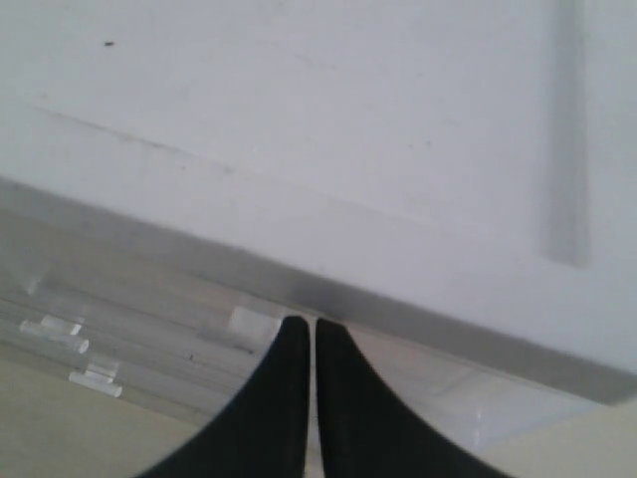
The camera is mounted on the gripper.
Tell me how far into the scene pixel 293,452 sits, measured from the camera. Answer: 6.6 centimetres
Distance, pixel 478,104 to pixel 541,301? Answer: 5.8 centimetres
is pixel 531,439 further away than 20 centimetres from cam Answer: Yes
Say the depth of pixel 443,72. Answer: 14.0 centimetres
